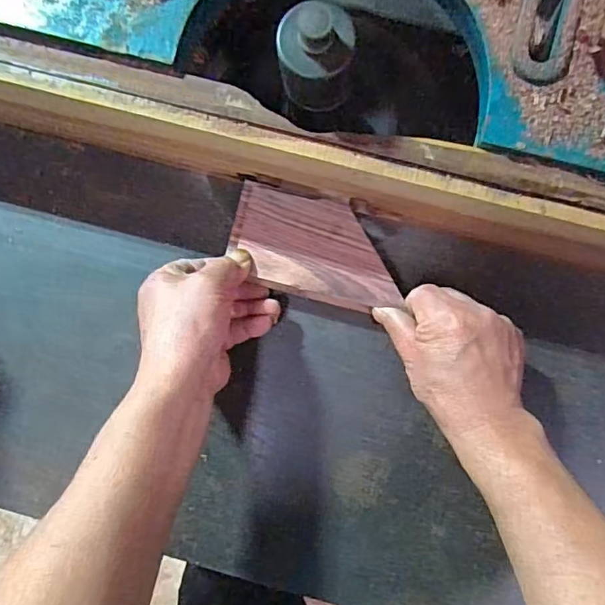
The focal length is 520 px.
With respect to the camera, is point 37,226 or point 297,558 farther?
point 37,226

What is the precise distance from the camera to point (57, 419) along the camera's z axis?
448mm

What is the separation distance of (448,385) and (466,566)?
0.566 feet

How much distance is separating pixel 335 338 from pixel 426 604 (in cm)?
23.2

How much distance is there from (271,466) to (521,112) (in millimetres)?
323

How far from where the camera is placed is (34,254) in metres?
0.46

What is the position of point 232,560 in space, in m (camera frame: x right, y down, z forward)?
(-0.058, 0.216, 0.422)

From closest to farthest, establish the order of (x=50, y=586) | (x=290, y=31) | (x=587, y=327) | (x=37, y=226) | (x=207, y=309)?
(x=50, y=586)
(x=290, y=31)
(x=207, y=309)
(x=587, y=327)
(x=37, y=226)

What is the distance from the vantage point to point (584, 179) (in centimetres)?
32.9

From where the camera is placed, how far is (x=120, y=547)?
0.29 meters

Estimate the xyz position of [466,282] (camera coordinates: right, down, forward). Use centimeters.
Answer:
(13.8, -1.5, 43.1)

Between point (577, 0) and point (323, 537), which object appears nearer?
point (577, 0)

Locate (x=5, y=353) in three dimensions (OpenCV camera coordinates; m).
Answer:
(-0.249, 0.045, 0.451)

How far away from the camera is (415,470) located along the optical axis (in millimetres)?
420

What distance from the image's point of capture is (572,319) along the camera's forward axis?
418 millimetres

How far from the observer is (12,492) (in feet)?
1.44

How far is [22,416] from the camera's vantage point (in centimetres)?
44.9

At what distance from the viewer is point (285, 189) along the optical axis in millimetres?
433

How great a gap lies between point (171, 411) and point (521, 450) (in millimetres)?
225

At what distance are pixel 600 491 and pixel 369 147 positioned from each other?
0.33 meters

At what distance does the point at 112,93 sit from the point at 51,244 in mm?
161

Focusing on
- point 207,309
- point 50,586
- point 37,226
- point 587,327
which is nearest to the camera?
point 50,586

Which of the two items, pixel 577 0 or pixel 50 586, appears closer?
pixel 50 586
